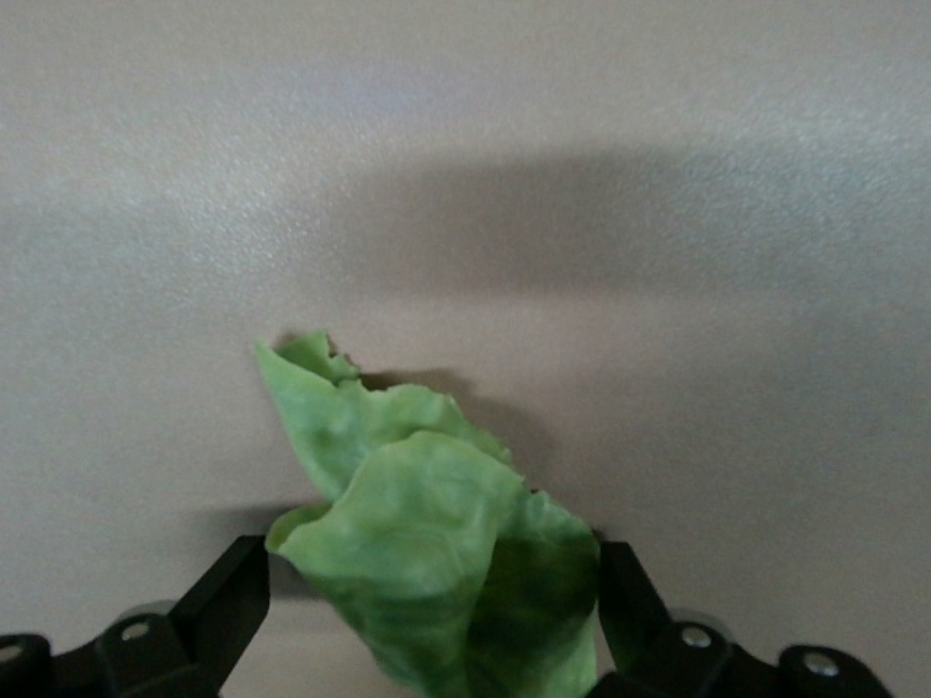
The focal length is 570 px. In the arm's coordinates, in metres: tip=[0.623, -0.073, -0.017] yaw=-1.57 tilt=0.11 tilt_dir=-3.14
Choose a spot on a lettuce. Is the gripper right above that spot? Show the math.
Lettuce: pixel (424, 540)
Going straight down, the gripper lands at: (434, 568)
Offset right in the picture ~ 0.001 m
Offset up in the picture ~ 0.034 m
Picture right, in the arm's axes = (cos(yaw), sin(yaw)) = (cos(-1.57), sin(-1.57)) = (0.001, -1.000)
Picture up, in the arm's axes = (-sin(yaw), cos(yaw)) = (1.000, 0.001)
Move = offset right * picture right + offset up * picture up = 0.001 * (0.001, -1.000) + 0.034 * (1.000, 0.001) = (0.034, -0.001) m
New position = tip + move = (0.623, -0.073) + (0.034, -0.001) = (0.657, -0.074) m
Distance to move = sqrt(0.034**2 + (-0.001)**2) = 0.034 m
Lined up (within 0.02 m)? 0.034 >= 0.02, so no
